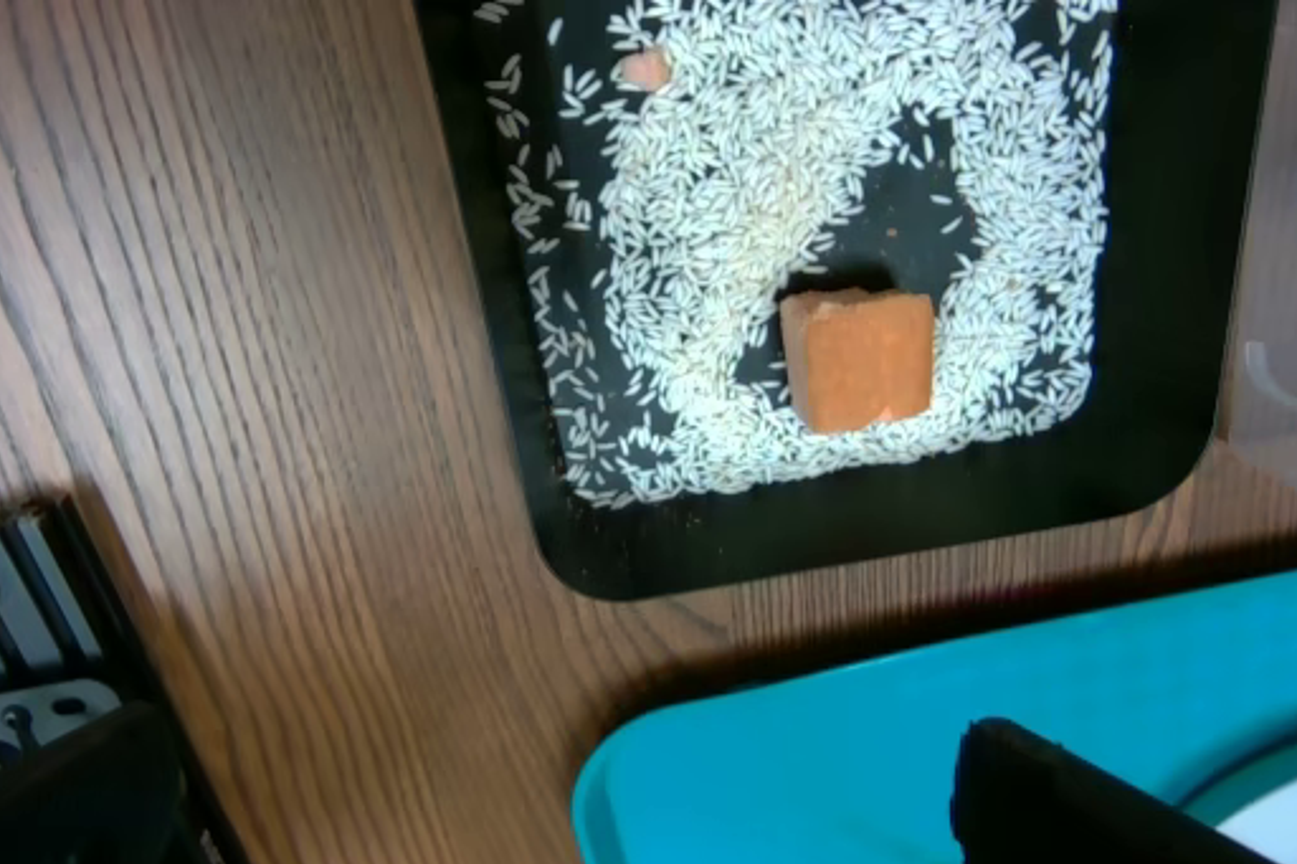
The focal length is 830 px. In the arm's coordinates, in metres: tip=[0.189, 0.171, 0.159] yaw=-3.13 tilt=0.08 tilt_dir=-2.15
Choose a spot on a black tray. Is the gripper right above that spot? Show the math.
Black tray: pixel (1080, 472)
Going straight down, the gripper lands at: (543, 362)
Gap right in the picture ≈ 0.172 m
Gap up in the picture ≈ -0.036 m
Picture right, in the arm's axes = (cos(yaw), sin(yaw)) = (cos(-3.13), sin(-3.13)) = (-1.000, -0.012)
Picture up, in the arm's axes = (-sin(yaw), cos(yaw)) = (0.012, -1.000)
Move = gap right × picture right + gap up × picture up = 0.172 × (-1.000, -0.012) + (-0.036) × (0.012, -1.000) = (-0.172, 0.034) m
Goal = tip + move = (0.189, 0.171) + (-0.172, 0.034) = (0.017, 0.205) m
Length of the move = √((-0.172)² + 0.034²) = 0.175 m
Lined up (within 0.02 m)? 0.175 ≥ 0.02, so no
